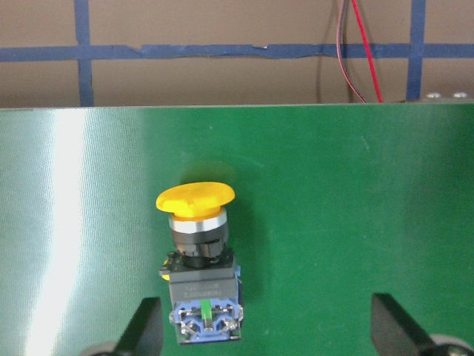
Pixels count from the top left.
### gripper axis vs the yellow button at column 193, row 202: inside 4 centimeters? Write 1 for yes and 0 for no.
0

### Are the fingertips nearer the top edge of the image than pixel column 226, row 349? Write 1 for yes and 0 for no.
1.

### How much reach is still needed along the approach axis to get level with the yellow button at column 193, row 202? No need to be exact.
1 centimeter from the fingertips.

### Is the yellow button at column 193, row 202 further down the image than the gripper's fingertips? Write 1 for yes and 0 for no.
0.

